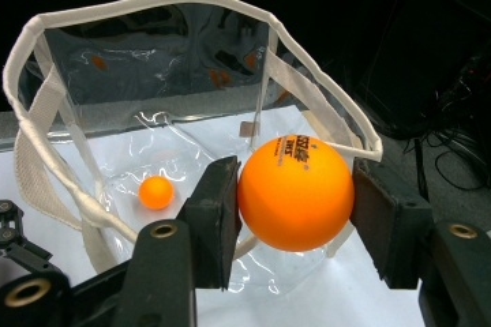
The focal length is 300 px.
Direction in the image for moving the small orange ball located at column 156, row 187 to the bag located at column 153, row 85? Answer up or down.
Up
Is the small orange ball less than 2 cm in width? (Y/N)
N
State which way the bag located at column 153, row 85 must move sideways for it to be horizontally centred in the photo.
Right
